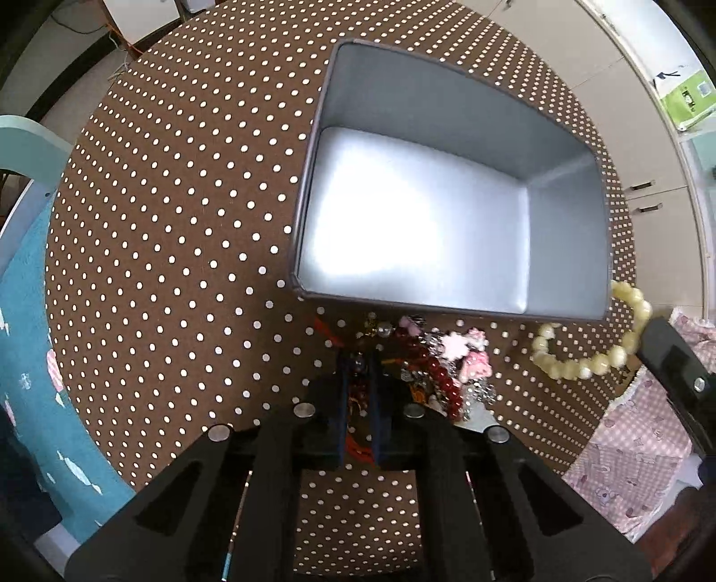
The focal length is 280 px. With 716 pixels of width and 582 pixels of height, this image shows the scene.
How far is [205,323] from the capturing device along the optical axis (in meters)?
0.153

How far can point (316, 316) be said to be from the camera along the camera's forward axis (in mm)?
165

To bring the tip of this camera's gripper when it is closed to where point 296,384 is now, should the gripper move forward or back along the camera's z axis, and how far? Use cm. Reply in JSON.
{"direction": "forward", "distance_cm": 3.5}

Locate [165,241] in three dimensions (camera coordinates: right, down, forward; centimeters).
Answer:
(-12.3, -3.2, 14.6)

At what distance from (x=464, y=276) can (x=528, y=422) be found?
15.3cm

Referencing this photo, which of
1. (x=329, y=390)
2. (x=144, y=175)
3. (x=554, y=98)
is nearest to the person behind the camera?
(x=329, y=390)

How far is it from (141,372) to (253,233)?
12.8 centimetres

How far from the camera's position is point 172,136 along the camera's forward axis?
14.4cm

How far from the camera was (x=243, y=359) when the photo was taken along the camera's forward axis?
159mm

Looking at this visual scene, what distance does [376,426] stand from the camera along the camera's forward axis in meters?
0.072

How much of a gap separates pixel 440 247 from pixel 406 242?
0.025 meters

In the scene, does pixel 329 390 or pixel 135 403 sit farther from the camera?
pixel 135 403

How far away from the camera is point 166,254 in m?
0.146

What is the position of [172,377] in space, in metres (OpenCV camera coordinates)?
(-0.123, 0.058, 0.149)

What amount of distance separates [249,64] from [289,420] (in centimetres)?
23.7

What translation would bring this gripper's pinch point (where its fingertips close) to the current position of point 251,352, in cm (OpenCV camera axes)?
(-6.4, 0.3, 2.9)

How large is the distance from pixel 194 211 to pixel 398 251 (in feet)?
0.439

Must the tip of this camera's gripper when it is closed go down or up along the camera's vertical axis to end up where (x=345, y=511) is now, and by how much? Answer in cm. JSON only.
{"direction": "down", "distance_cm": 14.3}

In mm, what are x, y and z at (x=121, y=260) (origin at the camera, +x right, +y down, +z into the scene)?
(-162, -21, 139)

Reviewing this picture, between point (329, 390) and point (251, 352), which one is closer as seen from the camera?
point (329, 390)

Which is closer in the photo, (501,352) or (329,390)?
(329,390)

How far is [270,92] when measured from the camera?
156 millimetres

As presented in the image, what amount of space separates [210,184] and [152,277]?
0.235 feet

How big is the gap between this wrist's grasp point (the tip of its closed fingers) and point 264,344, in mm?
64

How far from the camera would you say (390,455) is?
0.201 ft

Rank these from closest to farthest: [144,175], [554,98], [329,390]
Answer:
[329,390] → [144,175] → [554,98]

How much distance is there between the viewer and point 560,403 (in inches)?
7.99
